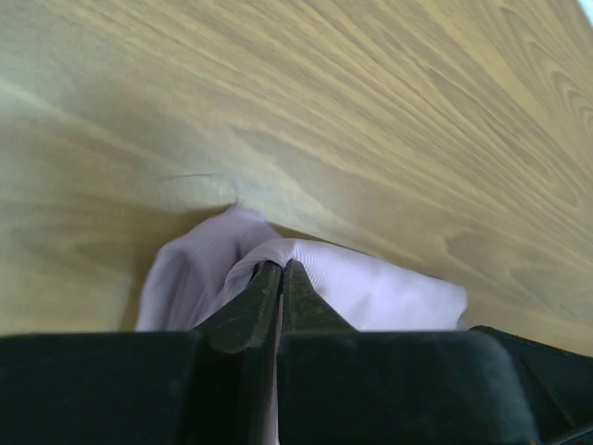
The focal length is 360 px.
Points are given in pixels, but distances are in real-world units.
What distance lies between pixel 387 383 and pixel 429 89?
24.8cm

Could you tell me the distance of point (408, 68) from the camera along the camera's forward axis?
0.23 meters

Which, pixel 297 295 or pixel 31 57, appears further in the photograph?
pixel 31 57

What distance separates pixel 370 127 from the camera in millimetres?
222

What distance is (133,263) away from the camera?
0.17m

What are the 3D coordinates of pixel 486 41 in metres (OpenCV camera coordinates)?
(0.136, -0.135, 0.260)

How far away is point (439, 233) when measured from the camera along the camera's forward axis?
276 millimetres

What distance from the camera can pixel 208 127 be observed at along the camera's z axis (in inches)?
6.83

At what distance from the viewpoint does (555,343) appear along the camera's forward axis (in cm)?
42.9

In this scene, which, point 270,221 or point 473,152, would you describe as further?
point 473,152

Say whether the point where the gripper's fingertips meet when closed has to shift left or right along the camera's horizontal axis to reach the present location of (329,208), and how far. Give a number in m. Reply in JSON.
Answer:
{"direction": "right", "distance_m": 0.024}

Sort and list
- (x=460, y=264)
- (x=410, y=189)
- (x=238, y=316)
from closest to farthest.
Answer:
1. (x=238, y=316)
2. (x=410, y=189)
3. (x=460, y=264)

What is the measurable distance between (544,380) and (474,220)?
12.5 centimetres

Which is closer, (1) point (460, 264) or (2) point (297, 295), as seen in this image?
(2) point (297, 295)

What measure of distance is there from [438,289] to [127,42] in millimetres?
251

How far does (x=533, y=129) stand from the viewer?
31.3 centimetres

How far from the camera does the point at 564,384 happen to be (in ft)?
0.72

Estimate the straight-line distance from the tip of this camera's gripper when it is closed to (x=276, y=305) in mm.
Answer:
51

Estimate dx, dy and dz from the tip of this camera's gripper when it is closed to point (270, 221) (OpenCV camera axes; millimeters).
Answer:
(-10, -20, 51)

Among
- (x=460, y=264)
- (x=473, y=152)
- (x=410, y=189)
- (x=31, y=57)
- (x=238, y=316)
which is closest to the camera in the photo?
(x=238, y=316)

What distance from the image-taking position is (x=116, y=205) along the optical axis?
0.16 m

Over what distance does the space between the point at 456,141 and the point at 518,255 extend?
0.498 ft

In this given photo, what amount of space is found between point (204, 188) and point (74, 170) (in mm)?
55

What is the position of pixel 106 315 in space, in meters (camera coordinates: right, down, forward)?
(-0.089, 0.041, 0.167)

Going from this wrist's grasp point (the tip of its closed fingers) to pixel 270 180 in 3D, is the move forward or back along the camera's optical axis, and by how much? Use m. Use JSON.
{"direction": "forward", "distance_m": 0.046}

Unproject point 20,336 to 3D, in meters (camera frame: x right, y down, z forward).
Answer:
(-0.026, 0.010, 0.034)

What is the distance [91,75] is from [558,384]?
0.30 metres
